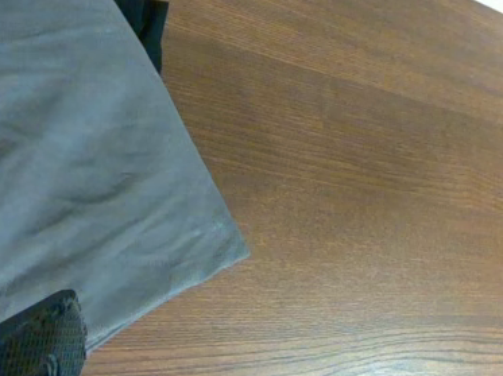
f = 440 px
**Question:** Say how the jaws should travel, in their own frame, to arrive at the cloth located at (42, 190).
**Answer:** left by 13.3 centimetres, down by 4.3 centimetres, forward by 12.4 centimetres

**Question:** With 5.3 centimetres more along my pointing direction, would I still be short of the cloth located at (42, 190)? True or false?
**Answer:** true

